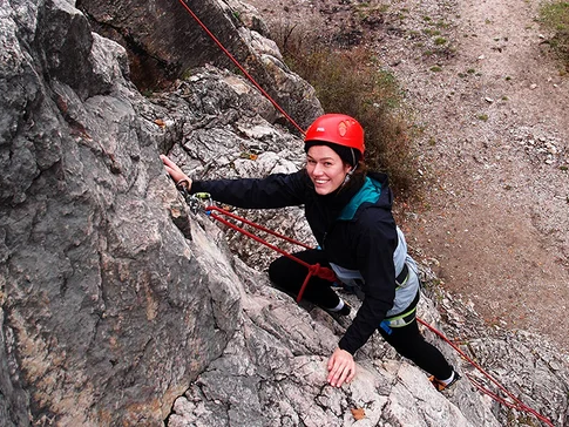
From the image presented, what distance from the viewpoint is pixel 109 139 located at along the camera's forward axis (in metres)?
3.07

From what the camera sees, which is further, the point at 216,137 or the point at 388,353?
the point at 216,137

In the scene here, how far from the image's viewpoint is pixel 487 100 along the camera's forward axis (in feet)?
50.2

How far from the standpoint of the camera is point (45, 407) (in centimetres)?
258

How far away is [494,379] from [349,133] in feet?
17.0

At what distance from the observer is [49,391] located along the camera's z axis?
8.50 ft

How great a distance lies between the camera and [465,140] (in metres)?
14.2

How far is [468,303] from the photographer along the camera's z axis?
406 inches

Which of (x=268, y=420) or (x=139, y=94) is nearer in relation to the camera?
(x=268, y=420)

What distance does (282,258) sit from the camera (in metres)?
4.87

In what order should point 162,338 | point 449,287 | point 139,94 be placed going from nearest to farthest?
point 162,338, point 139,94, point 449,287

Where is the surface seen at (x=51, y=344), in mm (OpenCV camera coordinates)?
(-1038, 585, 2572)

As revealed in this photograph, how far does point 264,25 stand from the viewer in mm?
10969

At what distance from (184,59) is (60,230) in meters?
5.69

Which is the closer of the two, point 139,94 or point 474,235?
point 139,94

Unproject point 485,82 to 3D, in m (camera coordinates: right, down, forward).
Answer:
(5.96, -3.90, 15.88)

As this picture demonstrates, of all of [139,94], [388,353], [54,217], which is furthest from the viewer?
[139,94]

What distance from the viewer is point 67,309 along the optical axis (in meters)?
2.60

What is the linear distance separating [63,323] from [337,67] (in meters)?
11.3

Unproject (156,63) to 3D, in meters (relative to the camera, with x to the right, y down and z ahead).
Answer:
(-1.67, -1.97, 7.45)

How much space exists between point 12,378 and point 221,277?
53.6 inches

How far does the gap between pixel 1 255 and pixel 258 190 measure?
79.0 inches

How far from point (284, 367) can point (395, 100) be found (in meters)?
12.5
